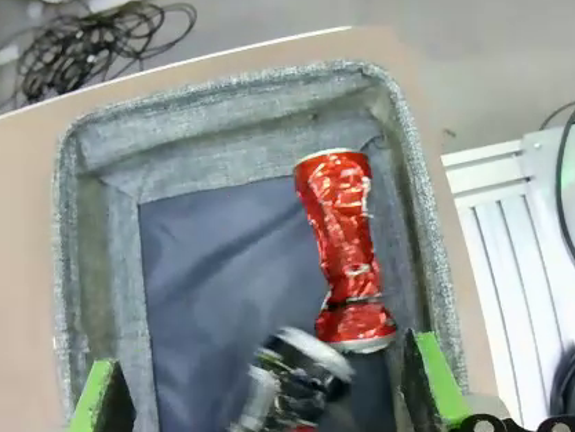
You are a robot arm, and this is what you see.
**What is the Euclidean distance between the black can at [276, 418] and the spot at pixel [492, 207]?**
~13.3 inches

**Depth of the black can at [276, 418] from the viewer?**
It's about 10.6 inches away.

**I'm wondering how far the basket at [215, 116] is from the spot at pixel [320, 20].**
approx 46.9 inches

**From where the camera stands, is the spot at pixel [542, 240] or the crushed red can at [341, 247] closer?**
The crushed red can at [341, 247] sits closer.

**Find the distance between the basket at [215, 116] and the camera.**
Around 12.7 inches.

**Kindly provide the distance between the crushed red can at [341, 247] and the spot at pixel [466, 95].**
They're about 45.0 inches apart.

**Give me the depth of the spot at pixel [290, 204].**
About 14.1 inches from the camera.

**What's the camera depth reading for the spot at pixel [251, 341]?**
Looks like 13.1 inches.

